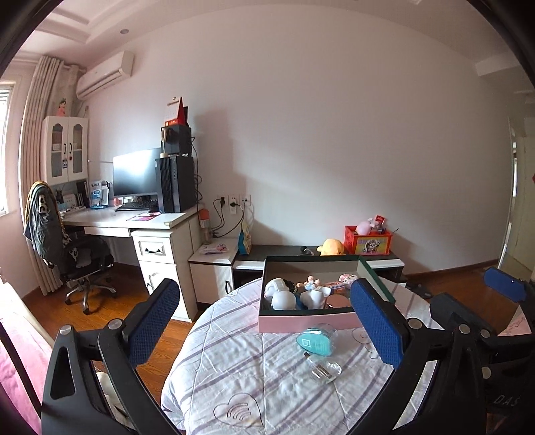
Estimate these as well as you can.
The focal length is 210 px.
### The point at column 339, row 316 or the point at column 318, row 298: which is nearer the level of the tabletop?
point at column 339, row 316

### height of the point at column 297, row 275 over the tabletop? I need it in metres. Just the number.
0.000

